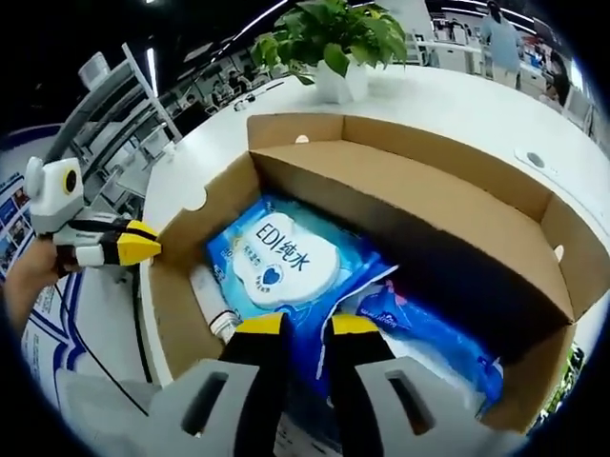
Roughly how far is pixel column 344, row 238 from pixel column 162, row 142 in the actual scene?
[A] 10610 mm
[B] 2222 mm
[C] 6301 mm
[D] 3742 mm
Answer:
[B]
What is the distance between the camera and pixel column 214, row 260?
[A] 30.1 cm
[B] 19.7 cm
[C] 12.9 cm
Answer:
[B]
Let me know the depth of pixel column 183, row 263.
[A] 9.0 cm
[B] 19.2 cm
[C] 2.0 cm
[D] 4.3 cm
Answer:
[B]
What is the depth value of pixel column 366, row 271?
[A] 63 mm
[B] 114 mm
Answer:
[B]
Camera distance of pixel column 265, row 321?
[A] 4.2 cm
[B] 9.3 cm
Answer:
[B]
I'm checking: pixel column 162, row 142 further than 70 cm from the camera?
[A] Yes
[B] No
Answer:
[A]
